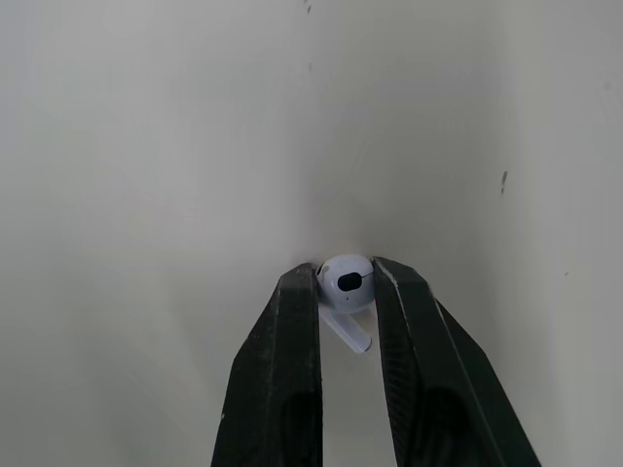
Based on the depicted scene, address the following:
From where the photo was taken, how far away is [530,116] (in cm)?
9.8

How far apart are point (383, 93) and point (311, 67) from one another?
0.019 metres

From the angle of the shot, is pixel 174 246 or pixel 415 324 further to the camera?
pixel 174 246

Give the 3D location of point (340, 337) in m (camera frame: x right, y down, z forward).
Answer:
(0.007, 0.027, 0.101)

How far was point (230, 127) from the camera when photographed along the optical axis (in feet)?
0.300

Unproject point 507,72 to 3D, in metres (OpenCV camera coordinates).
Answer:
(0.049, -0.041, 0.094)

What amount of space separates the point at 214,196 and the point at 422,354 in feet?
0.202

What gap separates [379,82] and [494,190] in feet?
0.140

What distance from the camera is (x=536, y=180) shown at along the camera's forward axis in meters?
0.102

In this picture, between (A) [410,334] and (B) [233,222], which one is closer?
(A) [410,334]

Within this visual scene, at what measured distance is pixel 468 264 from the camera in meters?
0.107

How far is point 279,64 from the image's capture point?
0.089 meters

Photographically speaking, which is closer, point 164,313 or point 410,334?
point 410,334

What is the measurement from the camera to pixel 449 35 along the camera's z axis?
0.090m

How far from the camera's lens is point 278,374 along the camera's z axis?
0.063 meters

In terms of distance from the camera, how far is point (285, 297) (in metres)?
0.077

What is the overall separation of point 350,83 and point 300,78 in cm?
1.2

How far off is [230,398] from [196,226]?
4.8cm

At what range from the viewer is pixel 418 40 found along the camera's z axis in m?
0.090

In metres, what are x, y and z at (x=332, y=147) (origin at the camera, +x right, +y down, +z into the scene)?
(0.005, -0.022, 0.095)

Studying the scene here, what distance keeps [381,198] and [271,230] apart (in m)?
0.030
